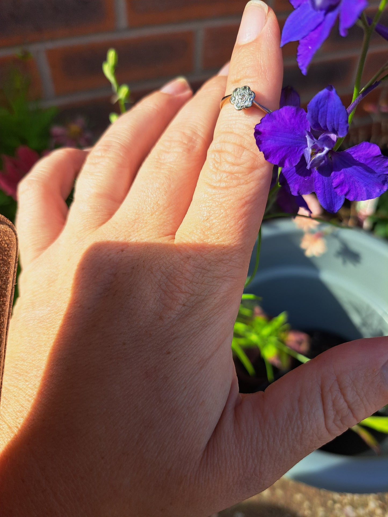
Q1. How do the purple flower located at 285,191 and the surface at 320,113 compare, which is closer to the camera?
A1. The closer one is the surface at 320,113.

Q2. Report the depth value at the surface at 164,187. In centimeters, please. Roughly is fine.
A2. Its depth is about 22 cm.

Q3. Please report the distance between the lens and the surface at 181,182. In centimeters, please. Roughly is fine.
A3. Around 22 cm.

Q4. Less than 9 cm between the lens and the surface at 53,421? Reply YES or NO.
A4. NO.

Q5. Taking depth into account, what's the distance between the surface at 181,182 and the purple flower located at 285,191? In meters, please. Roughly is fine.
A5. Around 0.04 m, point to point.

